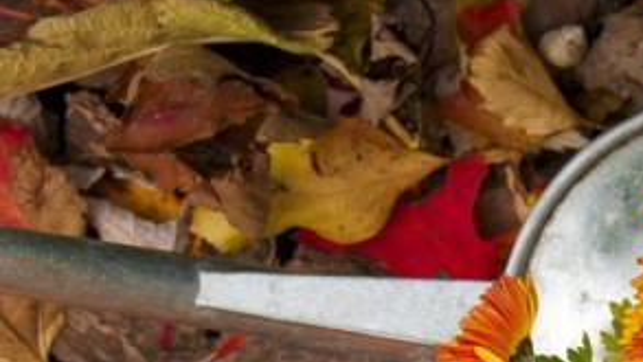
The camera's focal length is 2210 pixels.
If I'm looking through this camera, how far away is the red leaf at 431,231 in centimetres? Return JSON.
Answer: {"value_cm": 75}
